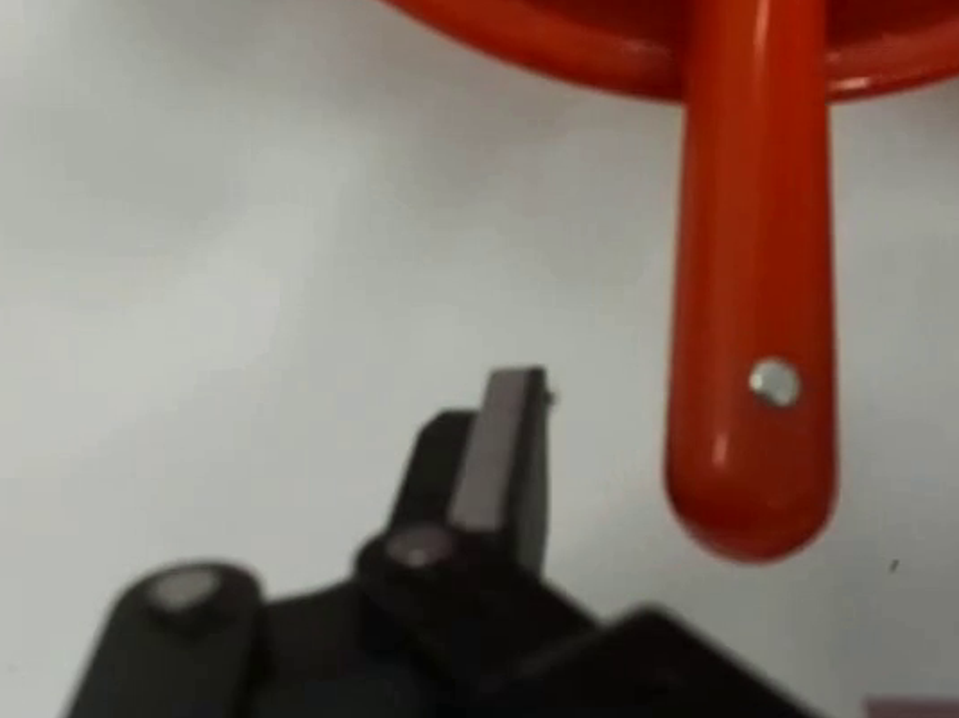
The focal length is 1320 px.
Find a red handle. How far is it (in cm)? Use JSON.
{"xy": [751, 341], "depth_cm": 12.3}
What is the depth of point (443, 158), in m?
0.206
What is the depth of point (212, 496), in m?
0.210
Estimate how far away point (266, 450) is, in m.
0.210
